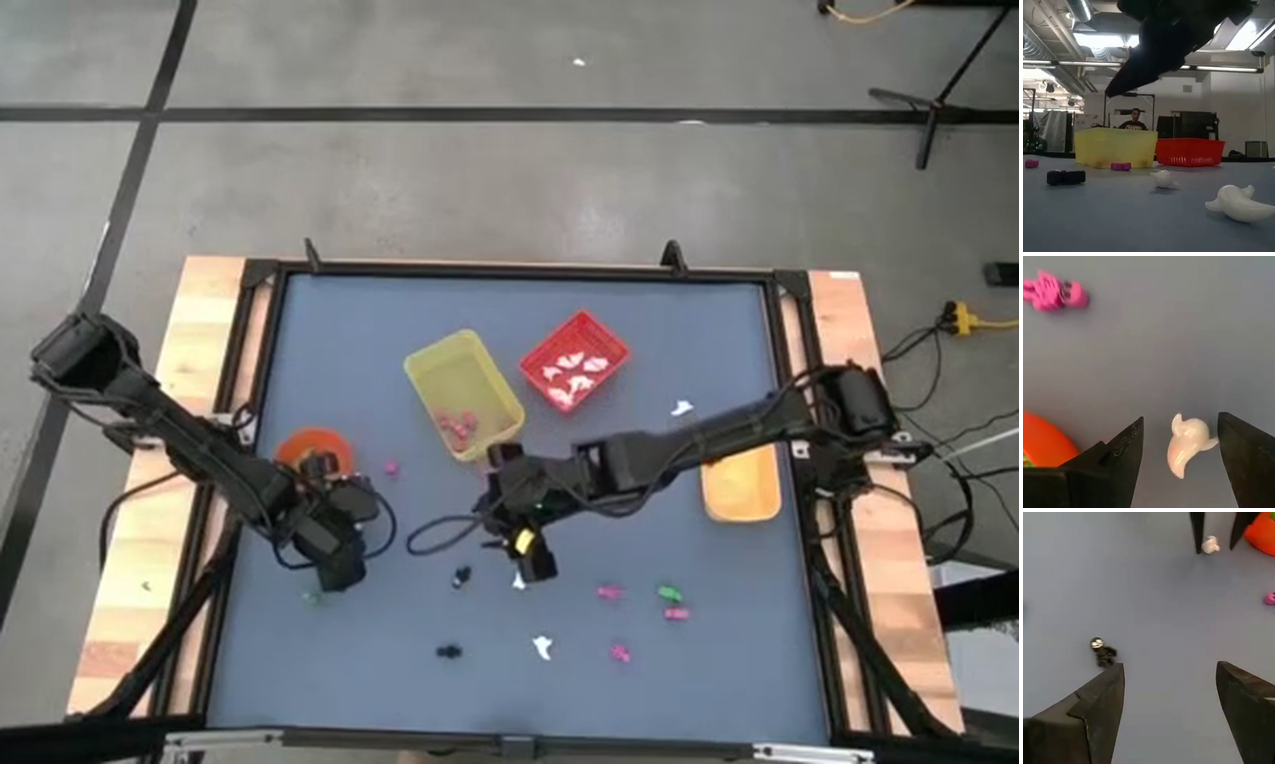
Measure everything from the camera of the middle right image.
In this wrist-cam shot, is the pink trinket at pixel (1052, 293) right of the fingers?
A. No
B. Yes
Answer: A
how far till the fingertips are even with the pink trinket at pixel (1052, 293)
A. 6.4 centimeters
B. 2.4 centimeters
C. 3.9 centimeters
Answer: B
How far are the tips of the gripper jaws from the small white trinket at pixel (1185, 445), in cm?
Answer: 1.1 centimeters
